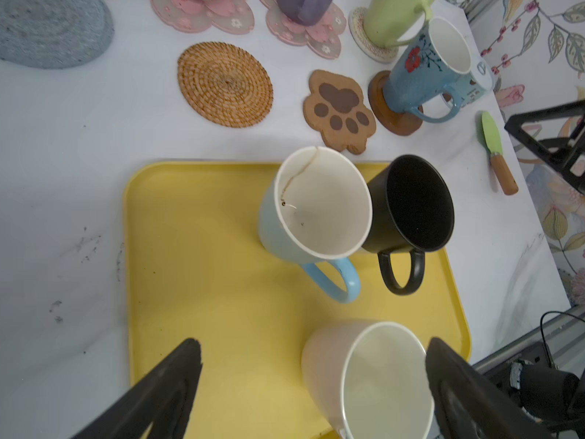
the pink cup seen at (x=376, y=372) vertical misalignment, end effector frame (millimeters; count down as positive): 133
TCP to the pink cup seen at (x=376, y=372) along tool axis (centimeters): 8
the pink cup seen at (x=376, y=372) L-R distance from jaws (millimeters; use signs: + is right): 59
